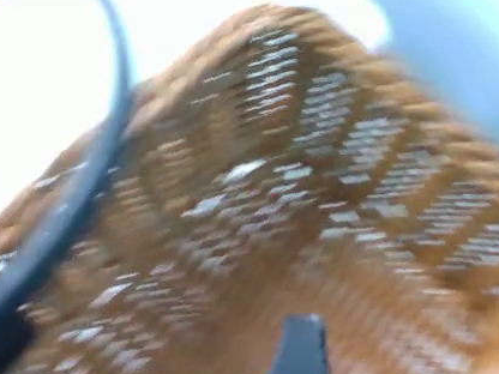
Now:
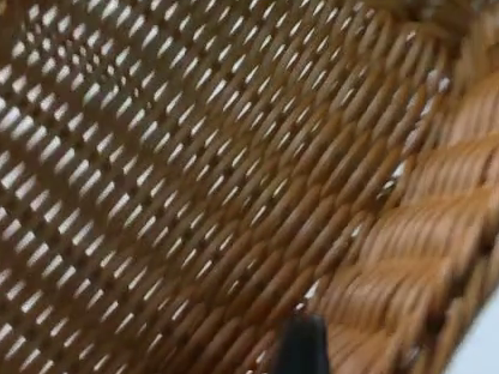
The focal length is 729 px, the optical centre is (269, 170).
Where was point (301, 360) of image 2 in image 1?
on the gripper
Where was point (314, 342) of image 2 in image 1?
on the gripper
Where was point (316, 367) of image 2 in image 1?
on the gripper
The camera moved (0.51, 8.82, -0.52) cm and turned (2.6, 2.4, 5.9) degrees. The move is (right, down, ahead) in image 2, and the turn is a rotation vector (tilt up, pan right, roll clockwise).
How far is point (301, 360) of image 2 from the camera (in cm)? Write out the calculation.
In image 1: it moves with the camera, so can't triangulate
Depth by eye ≈ 9.9 cm
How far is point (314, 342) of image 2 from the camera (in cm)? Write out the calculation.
In image 1: it moves with the camera, so can't triangulate
Depth by eye ≈ 10.5 cm
